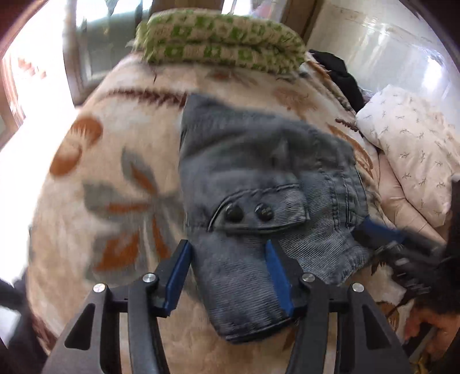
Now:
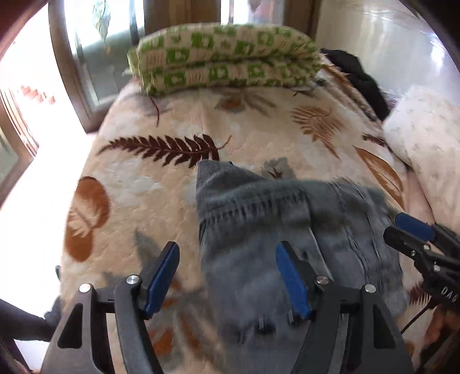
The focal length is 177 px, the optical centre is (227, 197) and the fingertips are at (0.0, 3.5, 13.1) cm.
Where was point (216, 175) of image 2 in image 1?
[201, 100]
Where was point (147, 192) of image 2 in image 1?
[138, 123]
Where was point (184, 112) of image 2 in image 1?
[178, 76]
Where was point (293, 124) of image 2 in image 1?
[271, 97]
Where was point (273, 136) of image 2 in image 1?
[253, 101]
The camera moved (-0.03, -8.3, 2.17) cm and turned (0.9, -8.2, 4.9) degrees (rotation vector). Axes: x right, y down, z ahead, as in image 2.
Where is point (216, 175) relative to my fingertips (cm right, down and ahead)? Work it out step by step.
Same point in image 1: (201, 100)
Lens distortion: too large to triangulate
Depth ≈ 16.1 cm
Right of the camera = (x - centre x) · depth / focal length = (216 - 227) · 16.1 / 177 = -1.0 cm
Down from the camera = (y - centre y) · depth / focal length = (175 - 197) · 16.1 / 177 = -2.0 cm
From the fingertips = (right, down, depth) - fingertips = (-1.0, -2.0, 16.1) - (0.0, 3.5, 13.1) = (-1.0, -5.5, 3.0) cm
If I closed now, would that point be between the fingertips? no
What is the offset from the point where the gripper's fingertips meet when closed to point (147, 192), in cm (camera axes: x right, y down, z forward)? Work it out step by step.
Same point in image 1: (138, 123)
Lens distortion: too large to triangulate
Depth ≈ 20.2 cm
Right of the camera ≈ -9.8 cm
Down from the camera ≈ -0.7 cm
From the fingertips = (right, down, depth) - fingertips = (-9.8, -0.7, 20.2) - (0.0, 3.5, 13.1) = (-9.8, -4.2, 7.1) cm
If I closed now, would that point be between the fingertips? no
